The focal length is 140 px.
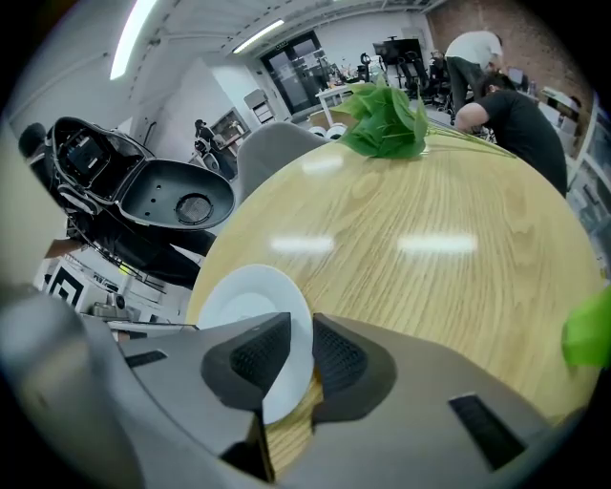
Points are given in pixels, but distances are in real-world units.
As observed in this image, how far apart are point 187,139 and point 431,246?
5.24 metres

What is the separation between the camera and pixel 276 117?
2.67 meters

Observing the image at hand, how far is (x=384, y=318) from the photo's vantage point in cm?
8.8

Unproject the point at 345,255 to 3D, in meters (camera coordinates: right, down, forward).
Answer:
(0.038, 0.012, 0.128)

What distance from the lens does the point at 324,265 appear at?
0.431 feet

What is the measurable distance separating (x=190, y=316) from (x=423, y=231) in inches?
12.29

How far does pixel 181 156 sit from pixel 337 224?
561.8cm

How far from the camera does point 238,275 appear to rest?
0.476 feet

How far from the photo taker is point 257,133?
481 mm

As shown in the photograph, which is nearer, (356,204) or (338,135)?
(356,204)

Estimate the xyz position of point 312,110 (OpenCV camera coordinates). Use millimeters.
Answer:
(306, -4500, 3878)

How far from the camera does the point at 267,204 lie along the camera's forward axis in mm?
233

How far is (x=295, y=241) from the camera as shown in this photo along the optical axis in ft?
0.53

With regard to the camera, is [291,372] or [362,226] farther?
[362,226]

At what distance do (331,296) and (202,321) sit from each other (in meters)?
0.15

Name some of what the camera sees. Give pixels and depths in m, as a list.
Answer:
- green plant (388, 118): 0.143 m

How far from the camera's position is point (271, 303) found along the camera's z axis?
0.417ft

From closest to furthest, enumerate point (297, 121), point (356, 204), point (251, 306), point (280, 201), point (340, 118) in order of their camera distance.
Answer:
point (251, 306)
point (356, 204)
point (280, 201)
point (340, 118)
point (297, 121)
